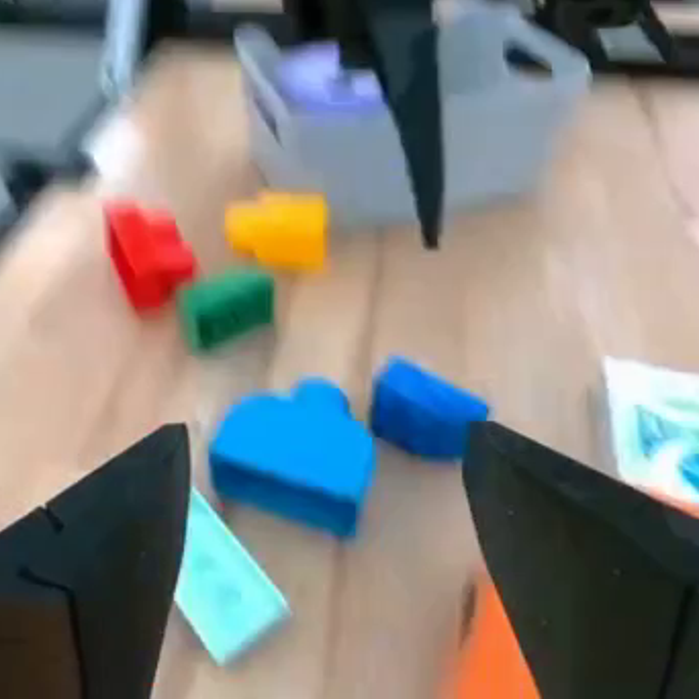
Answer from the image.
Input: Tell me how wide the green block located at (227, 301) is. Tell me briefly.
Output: The green block located at (227, 301) is roughly 3.5 centimetres across.
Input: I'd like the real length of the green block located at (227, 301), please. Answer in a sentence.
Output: End to end, the green block located at (227, 301) spans about 5.0 centimetres.
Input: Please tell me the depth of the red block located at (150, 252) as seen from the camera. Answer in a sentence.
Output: The camera's distance to the red block located at (150, 252) comes out to 35.5 centimetres.
